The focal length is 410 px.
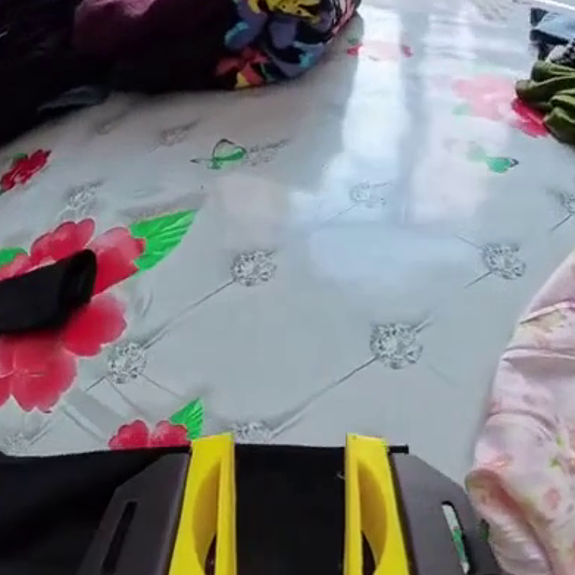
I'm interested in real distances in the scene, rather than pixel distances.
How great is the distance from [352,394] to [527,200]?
0.267 m

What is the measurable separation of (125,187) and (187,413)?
290 mm

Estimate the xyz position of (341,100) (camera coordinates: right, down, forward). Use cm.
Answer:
(6.5, -22.8, 49.3)

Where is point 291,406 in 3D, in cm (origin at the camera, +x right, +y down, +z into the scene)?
(0.3, 8.0, 27.3)

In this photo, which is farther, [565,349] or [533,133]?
[533,133]

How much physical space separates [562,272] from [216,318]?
0.285 m

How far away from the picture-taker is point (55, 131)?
58.8 centimetres

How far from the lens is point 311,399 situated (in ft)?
0.901

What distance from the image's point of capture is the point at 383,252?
1.130ft

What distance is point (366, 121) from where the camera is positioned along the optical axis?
461 mm

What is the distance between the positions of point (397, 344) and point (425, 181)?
18.3 cm

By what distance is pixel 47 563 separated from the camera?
21.6 centimetres

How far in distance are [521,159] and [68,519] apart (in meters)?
0.537

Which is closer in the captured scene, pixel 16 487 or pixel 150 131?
pixel 16 487

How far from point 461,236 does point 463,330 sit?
0.095m

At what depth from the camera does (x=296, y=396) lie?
0.277 m

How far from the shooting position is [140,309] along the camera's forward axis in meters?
0.340

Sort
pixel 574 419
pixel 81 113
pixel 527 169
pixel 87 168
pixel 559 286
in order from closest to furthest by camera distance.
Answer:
pixel 574 419 < pixel 559 286 < pixel 527 169 < pixel 87 168 < pixel 81 113

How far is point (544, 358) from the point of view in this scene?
258 millimetres

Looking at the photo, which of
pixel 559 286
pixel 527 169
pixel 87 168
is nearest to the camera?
pixel 559 286

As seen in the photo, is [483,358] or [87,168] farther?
[87,168]

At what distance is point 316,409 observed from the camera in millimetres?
270

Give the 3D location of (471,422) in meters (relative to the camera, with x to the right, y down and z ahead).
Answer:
(0.126, 0.083, 0.253)
